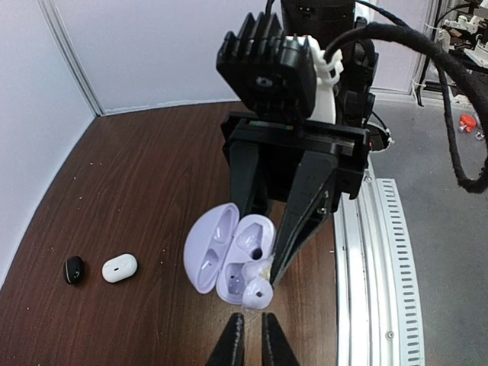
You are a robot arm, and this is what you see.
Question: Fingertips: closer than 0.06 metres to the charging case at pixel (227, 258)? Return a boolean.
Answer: true

